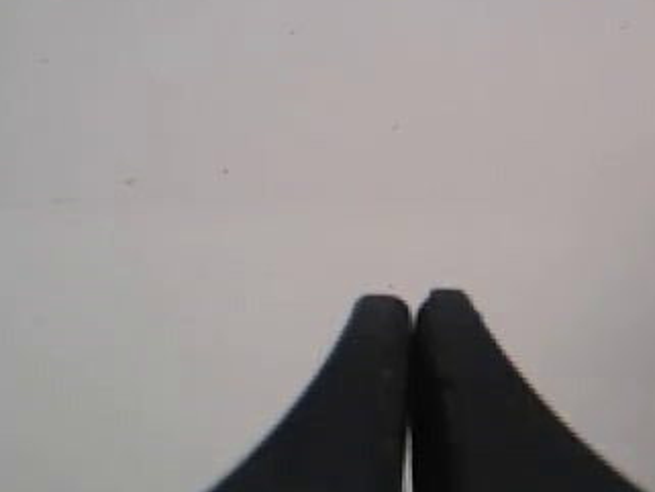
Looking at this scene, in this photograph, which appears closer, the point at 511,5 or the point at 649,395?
the point at 649,395

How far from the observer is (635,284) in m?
0.390

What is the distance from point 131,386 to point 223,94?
0.195 metres

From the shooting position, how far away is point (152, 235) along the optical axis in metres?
0.432

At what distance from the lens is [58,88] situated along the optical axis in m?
0.529

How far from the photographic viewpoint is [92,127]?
19.61 inches

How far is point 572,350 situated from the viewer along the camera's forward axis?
0.366 meters

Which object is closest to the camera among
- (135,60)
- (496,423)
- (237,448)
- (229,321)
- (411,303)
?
(496,423)

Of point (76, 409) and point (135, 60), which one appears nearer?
point (76, 409)

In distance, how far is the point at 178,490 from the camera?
1.089 ft

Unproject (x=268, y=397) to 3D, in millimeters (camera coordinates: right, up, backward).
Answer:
(-20, -52, -359)

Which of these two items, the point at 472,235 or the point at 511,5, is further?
the point at 511,5

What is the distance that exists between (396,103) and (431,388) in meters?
0.416

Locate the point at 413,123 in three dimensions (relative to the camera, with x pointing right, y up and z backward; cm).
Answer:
(4.2, 6.0, -48.6)

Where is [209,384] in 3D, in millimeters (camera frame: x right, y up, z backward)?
(-41, -48, -366)

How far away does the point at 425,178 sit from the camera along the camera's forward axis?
1.479ft

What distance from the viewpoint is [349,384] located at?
0.307 feet

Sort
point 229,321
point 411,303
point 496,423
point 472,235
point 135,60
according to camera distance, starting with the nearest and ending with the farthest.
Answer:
point 496,423 < point 411,303 < point 229,321 < point 472,235 < point 135,60

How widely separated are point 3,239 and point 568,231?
23.6 centimetres

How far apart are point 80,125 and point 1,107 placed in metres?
0.048

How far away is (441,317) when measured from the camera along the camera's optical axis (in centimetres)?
11.0

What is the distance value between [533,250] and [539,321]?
0.041 metres

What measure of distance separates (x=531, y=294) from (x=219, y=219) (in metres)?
0.138
